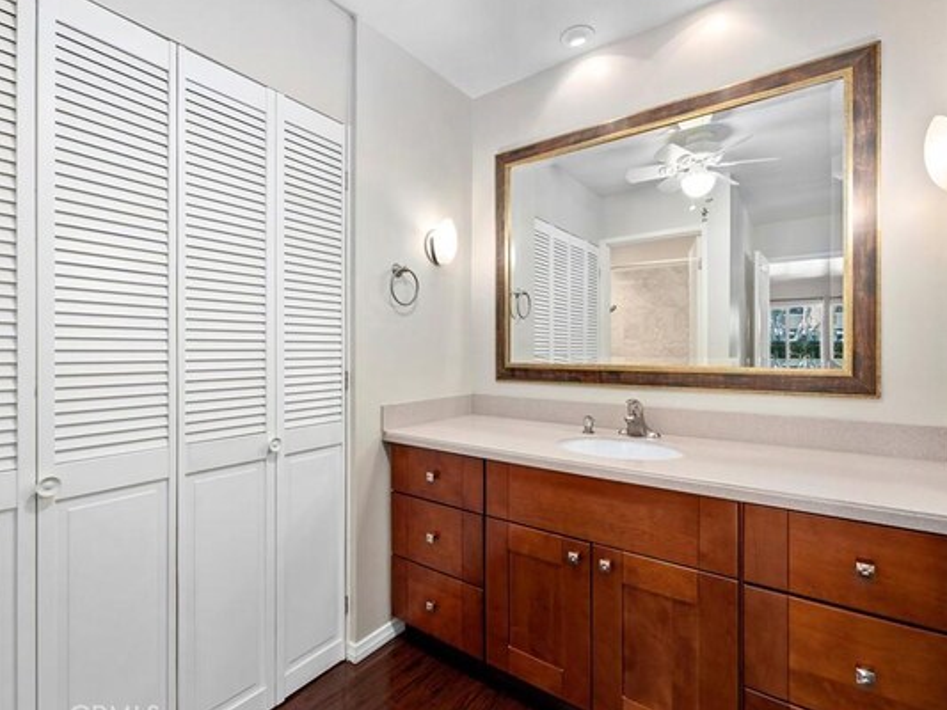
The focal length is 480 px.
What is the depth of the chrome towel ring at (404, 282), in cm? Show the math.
Edge pixels: (404, 264), (404, 308)
Real size ≈ 19.7 cm
Size in the image = 308 - 264 = 44 px
Distance from the camera = focal length · real size / size in the image = 480 · 19.7 / 44 = 214.9 cm
